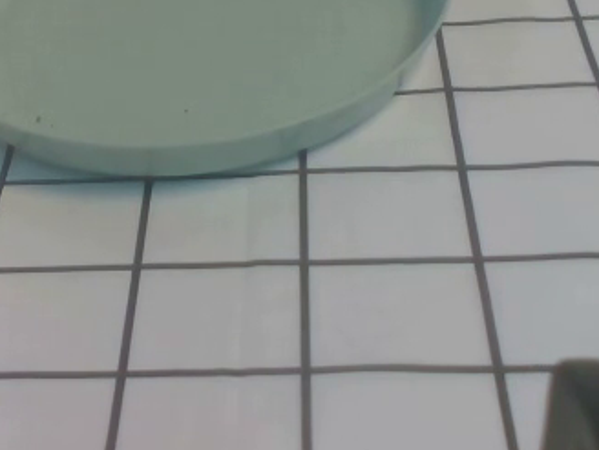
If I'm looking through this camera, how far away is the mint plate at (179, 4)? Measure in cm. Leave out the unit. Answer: 41.1
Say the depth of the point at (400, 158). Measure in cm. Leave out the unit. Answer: 35.0
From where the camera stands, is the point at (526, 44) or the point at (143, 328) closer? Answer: point at (143, 328)
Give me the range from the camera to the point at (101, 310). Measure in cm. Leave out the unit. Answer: 30.2
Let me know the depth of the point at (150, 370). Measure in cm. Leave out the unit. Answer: 28.6
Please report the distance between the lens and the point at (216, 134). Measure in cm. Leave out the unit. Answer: 35.4
